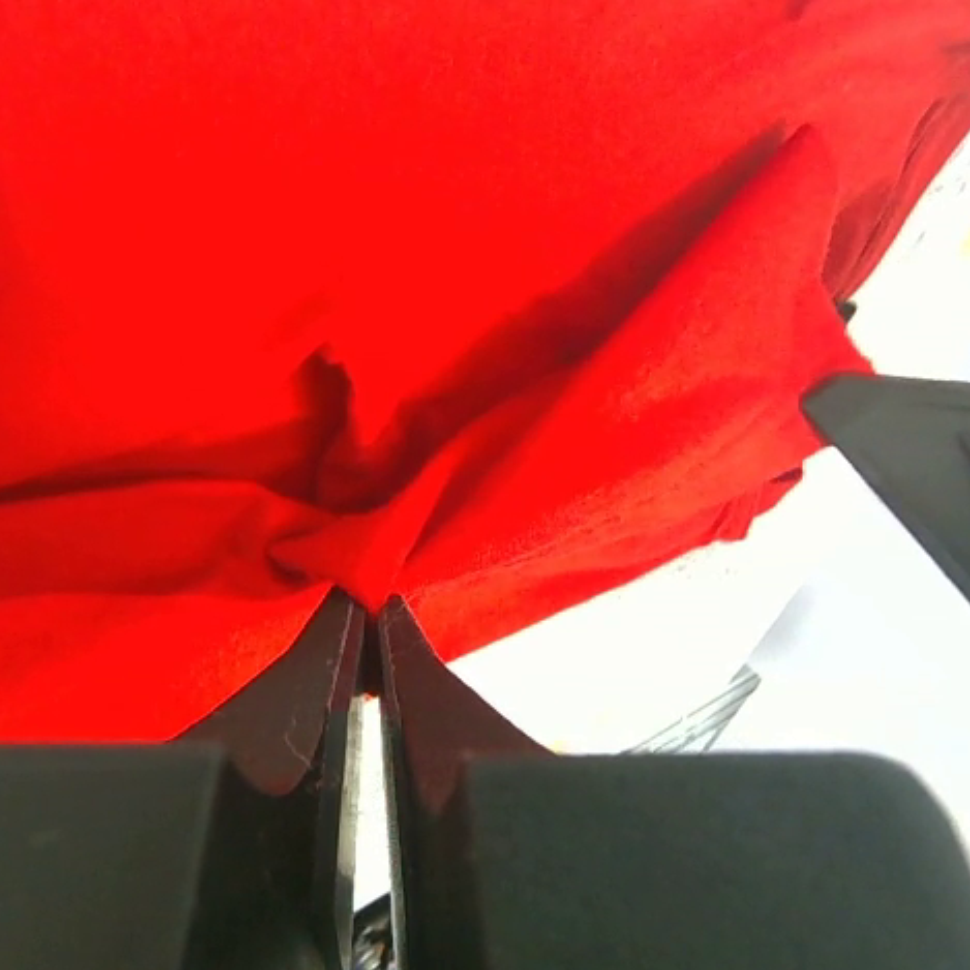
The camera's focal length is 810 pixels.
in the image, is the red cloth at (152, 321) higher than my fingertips yes
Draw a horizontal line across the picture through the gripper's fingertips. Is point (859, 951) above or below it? below
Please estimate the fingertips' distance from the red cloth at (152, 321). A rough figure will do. 6 centimeters
